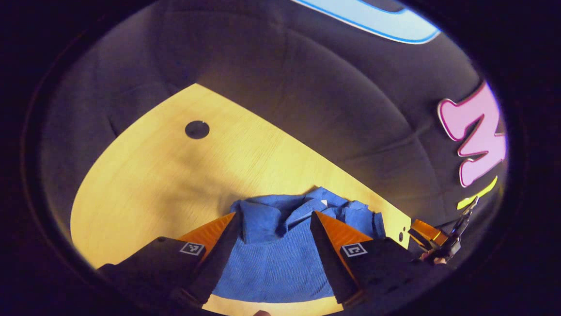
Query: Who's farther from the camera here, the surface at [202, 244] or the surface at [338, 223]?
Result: surface at [338, 223]
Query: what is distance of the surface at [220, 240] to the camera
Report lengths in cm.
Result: 9
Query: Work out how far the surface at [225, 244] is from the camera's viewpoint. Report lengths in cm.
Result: 9
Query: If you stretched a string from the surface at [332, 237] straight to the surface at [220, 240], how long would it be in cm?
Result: 8
